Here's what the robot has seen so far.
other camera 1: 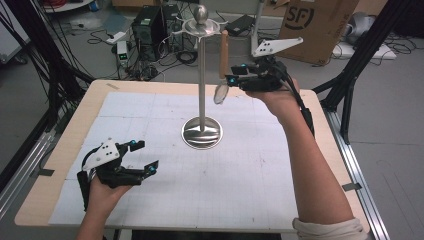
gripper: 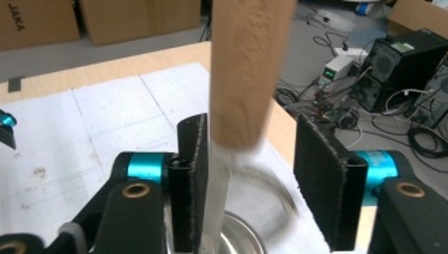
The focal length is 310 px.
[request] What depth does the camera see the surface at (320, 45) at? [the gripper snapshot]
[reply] It's about 2.22 meters away.
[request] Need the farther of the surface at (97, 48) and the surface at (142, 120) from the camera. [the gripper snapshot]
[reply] I'd go with the surface at (97, 48).
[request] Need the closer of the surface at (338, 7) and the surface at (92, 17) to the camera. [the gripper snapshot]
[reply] The surface at (92, 17) is nearer the lens.
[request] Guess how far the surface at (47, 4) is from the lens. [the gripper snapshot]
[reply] Somewhere near 1.70 meters.
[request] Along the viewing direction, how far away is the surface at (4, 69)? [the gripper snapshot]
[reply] I'd estimate 1.65 meters.
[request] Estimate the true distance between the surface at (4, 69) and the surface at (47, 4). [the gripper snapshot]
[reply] About 0.43 meters apart.
